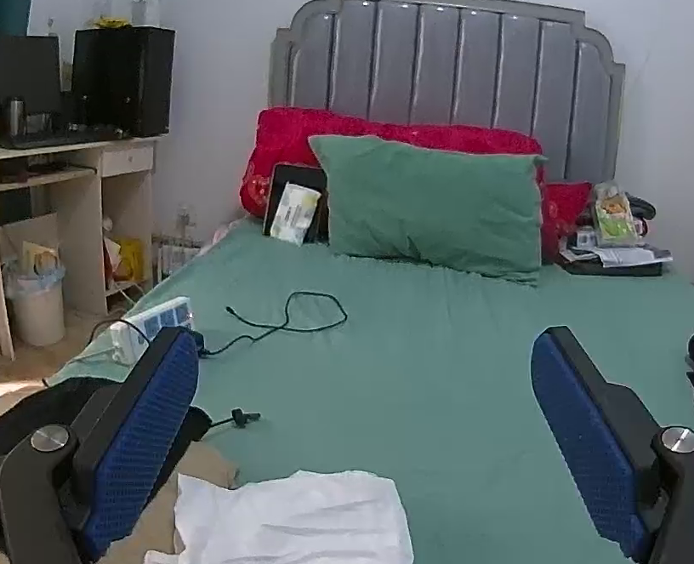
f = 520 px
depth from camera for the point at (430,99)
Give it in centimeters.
Looks like 197.6 cm.

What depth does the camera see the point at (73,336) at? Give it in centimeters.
174.6 cm, roughly.

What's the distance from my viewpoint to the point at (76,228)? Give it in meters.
The depth is 1.858 m.

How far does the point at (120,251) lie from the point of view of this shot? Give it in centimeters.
The point at (120,251) sits about 199.7 cm away.

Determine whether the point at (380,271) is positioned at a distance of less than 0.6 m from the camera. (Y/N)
N

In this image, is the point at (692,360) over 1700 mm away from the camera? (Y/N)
N

